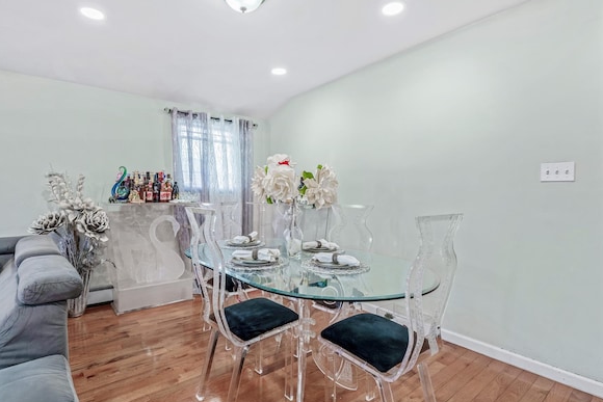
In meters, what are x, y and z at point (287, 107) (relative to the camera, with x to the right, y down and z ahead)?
(-0.18, -1.16, 3.91)

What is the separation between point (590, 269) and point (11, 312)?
2.82 meters

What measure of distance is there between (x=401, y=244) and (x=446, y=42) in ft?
5.28

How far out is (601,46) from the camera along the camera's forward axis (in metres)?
1.80

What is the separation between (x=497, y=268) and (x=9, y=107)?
13.3 feet

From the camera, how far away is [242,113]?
3.99m

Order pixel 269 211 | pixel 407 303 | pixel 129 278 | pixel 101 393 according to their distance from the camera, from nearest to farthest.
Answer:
pixel 407 303
pixel 101 393
pixel 129 278
pixel 269 211

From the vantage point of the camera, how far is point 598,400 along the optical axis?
1.78 m

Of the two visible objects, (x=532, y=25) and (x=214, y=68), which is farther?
(x=214, y=68)

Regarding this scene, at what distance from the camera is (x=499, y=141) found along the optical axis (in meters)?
2.17

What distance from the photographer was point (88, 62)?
2.67m

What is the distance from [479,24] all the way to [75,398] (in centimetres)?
299

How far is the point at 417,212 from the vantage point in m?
2.61

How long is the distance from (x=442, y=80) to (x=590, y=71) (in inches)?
33.4

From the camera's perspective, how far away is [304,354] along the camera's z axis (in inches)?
63.3

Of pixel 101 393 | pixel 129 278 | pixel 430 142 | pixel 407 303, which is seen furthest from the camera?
pixel 129 278

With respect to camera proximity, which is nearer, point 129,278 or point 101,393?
point 101,393

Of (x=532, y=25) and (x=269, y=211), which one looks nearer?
(x=532, y=25)

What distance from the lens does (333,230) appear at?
2.59 meters

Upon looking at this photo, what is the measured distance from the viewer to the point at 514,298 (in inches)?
83.7

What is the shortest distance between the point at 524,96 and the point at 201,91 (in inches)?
113

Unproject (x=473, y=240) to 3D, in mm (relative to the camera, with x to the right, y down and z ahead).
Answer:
(1217, 279, 2295)

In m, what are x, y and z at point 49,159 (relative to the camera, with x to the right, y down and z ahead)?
(-2.32, -0.38, 2.82)
